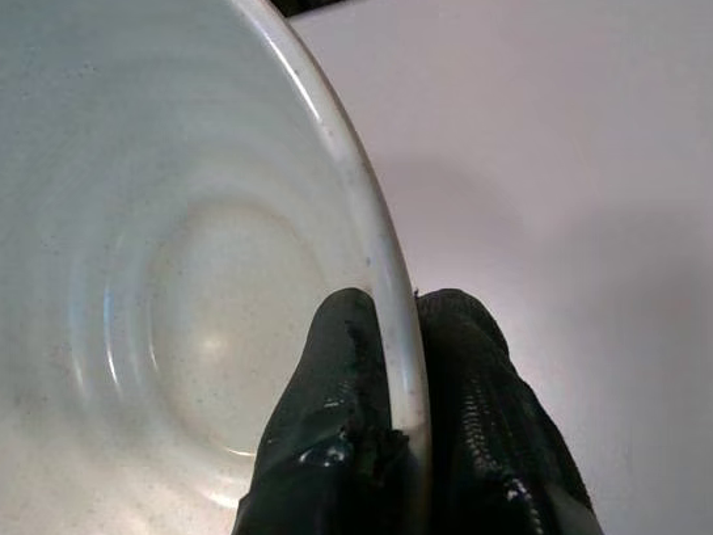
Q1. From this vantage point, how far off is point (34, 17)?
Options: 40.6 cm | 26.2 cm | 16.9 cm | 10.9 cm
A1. 10.9 cm

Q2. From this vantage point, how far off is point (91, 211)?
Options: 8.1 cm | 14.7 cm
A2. 14.7 cm

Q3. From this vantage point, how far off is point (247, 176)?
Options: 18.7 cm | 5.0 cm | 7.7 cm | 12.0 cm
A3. 12.0 cm

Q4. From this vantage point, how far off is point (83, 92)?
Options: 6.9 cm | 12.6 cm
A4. 12.6 cm

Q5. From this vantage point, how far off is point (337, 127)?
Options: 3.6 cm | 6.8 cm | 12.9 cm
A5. 6.8 cm

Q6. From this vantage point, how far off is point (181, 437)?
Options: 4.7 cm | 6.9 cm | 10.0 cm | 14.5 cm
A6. 14.5 cm

